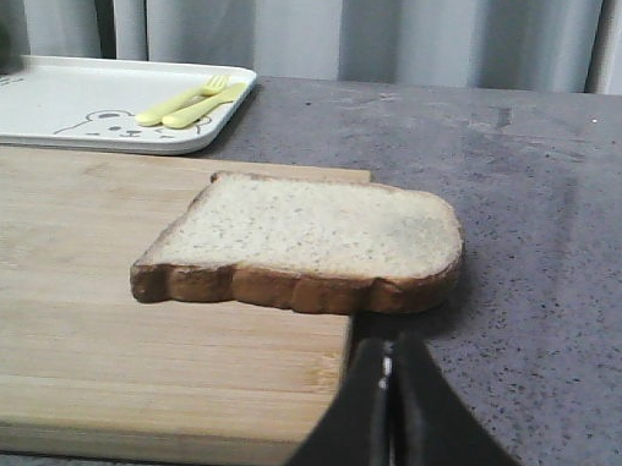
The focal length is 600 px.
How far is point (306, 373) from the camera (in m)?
0.217
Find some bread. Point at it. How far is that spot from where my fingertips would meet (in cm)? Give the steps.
Where the fingertips would meet: pixel (401, 382), depth ~ 11.7 cm
Bread: pixel (342, 248), depth ~ 27.0 cm
Ahead = object depth - fingertip depth = 27.0 - 11.7 = 15.3 cm
Right of the fingertips ~ -2.3 cm
Down from the fingertips ~ -1.8 cm
Total distance = sqrt(ahead**2 + right**2 + down**2) = sqrt(15.3**2 + (-2.3)**2 + (-1.8)**2) = 15.6 cm
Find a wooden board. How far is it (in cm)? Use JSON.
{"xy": [108, 374], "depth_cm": 21.2}
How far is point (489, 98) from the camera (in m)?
0.672
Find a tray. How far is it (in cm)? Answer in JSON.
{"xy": [64, 102], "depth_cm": 55.1}
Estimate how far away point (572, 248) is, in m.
0.353
